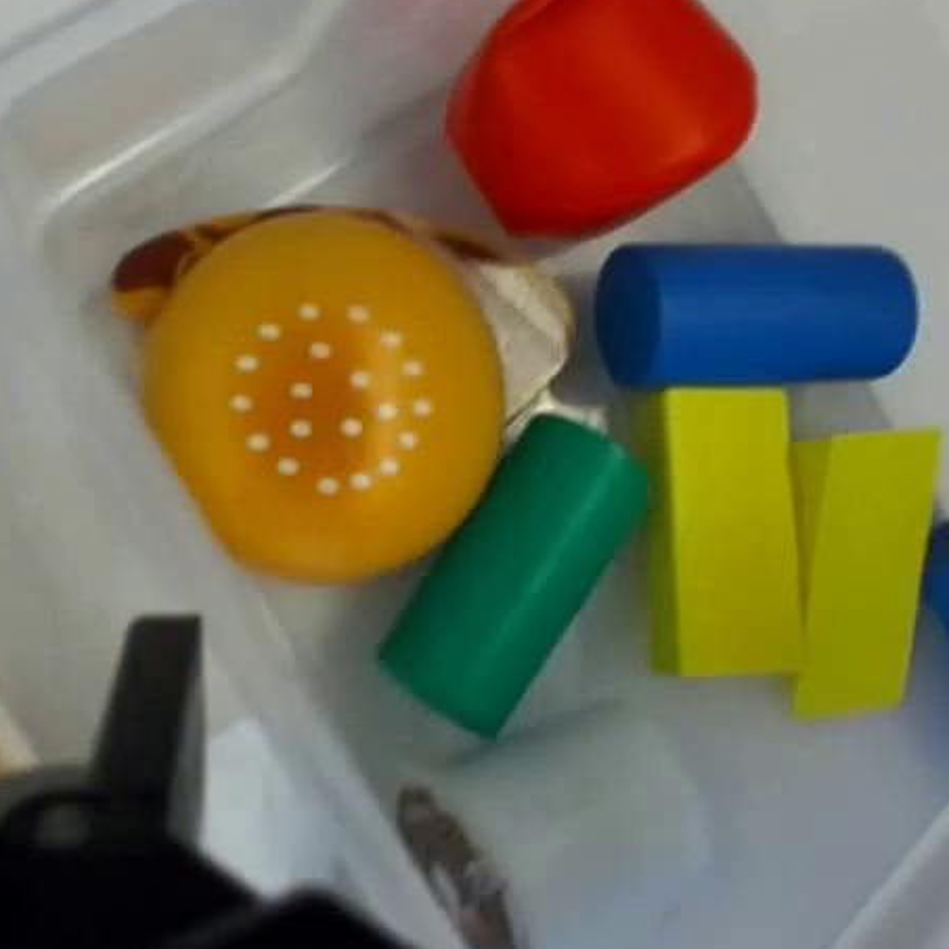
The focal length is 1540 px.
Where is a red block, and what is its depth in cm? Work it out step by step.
Position in the image: (606, 91)
Edges: (472, 179), (712, 19)
Apparent span = √((712 - 472)² + (179 - 19)²) = 288 px
Real span ≈ 5.5 cm
Distance = focal length · real span / apparent span = 1540 · 5.5 / 288 = 29.4 cm
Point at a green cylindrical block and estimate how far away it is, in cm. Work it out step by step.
Position in the image: (512, 579)
Edges: (427, 704), (606, 439)
Apparent span = √((606 - 427)² + (704 - 439)²) = 320 px
Real span ≈ 6.2 cm
Distance = focal length · real span / apparent span = 1540 · 6.2 / 320 = 29.8 cm
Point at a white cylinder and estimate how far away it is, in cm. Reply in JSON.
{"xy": [558, 830], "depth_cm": 30.2}
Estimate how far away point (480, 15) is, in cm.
29.0
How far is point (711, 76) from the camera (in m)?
0.295
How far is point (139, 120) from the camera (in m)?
0.231
